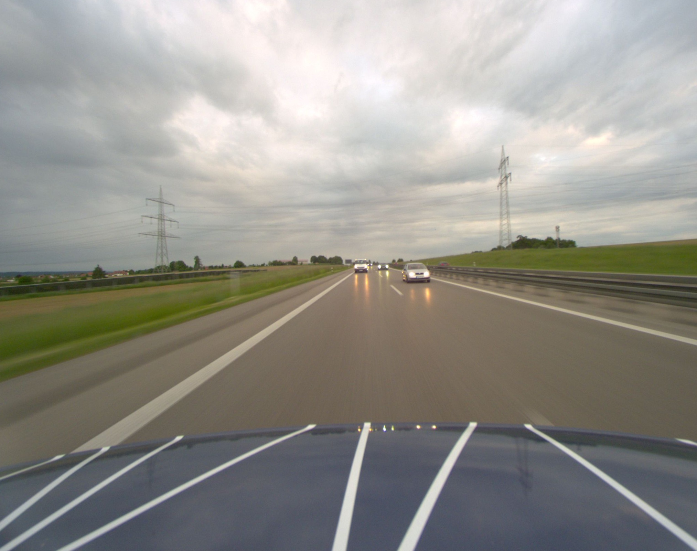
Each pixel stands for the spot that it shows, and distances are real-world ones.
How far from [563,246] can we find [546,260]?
11852mm

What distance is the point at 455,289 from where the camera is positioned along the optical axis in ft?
54.4

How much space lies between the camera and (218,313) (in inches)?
454

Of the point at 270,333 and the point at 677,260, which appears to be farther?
the point at 677,260

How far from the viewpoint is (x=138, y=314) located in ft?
41.2

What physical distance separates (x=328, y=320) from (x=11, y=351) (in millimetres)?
6858

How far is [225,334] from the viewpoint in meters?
8.07

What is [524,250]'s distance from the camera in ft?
218

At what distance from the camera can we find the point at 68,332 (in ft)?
27.3

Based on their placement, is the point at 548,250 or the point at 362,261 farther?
the point at 548,250

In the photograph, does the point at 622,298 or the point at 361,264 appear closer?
the point at 622,298

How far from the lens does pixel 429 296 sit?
14.1 metres

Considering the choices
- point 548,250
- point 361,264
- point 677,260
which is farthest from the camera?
point 548,250

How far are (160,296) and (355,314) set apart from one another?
827 inches

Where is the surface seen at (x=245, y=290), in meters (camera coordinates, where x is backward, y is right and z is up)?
(-20.86, -6.56, -0.96)

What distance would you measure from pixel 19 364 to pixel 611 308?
15.7 metres

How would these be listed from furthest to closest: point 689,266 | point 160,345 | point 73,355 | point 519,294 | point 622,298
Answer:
point 689,266, point 519,294, point 622,298, point 160,345, point 73,355

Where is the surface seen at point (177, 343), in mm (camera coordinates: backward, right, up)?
(-7427, -3854, -1528)

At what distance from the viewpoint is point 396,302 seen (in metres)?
12.4

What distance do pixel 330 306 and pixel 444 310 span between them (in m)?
4.46

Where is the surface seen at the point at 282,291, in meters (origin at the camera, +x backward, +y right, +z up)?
(-19.91, -4.02, -0.97)

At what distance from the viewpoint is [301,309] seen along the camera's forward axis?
11.9 m

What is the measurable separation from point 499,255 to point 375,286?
58.6m
